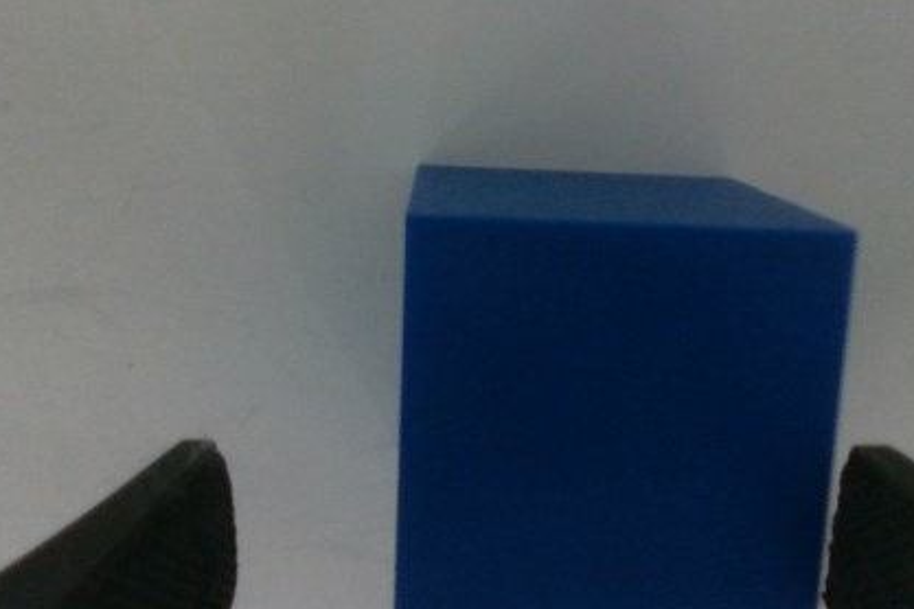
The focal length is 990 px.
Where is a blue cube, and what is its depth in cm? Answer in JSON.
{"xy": [625, 401], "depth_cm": 11.4}
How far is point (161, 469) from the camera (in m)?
0.106
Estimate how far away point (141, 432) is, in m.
0.166
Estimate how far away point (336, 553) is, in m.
0.171
